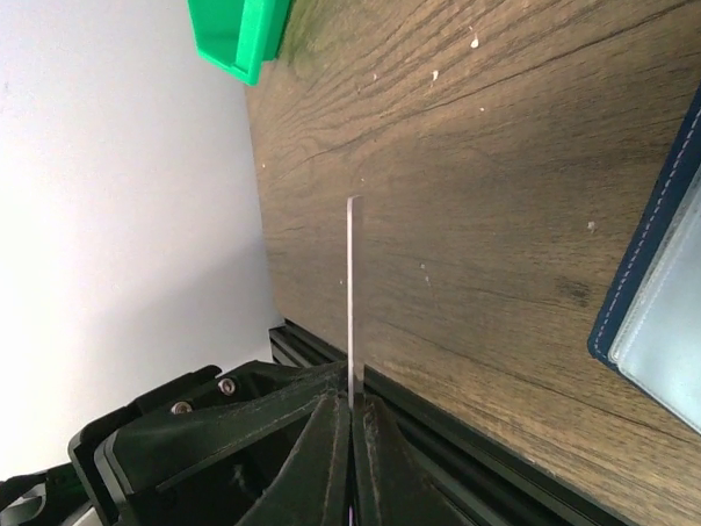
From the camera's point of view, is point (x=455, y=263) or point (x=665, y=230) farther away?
I think point (x=455, y=263).
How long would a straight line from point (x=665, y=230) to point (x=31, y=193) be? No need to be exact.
69 cm or so.
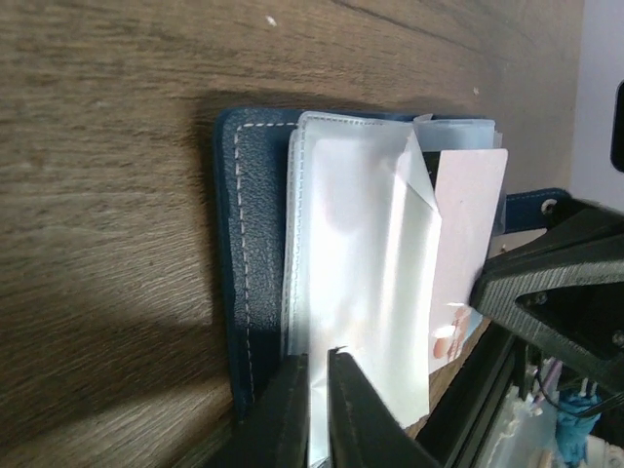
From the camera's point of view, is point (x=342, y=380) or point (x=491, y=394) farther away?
I think point (x=491, y=394).
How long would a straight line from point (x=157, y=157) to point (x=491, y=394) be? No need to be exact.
31 cm or so.
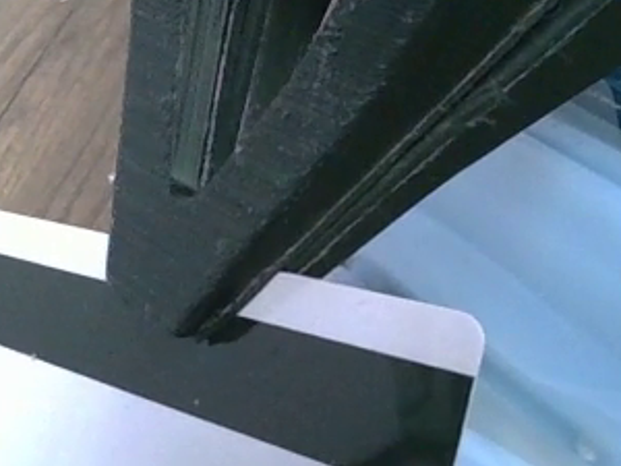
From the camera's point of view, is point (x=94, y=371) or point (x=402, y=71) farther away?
I think point (x=94, y=371).
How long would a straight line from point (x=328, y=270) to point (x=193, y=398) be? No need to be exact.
2 cm or so.
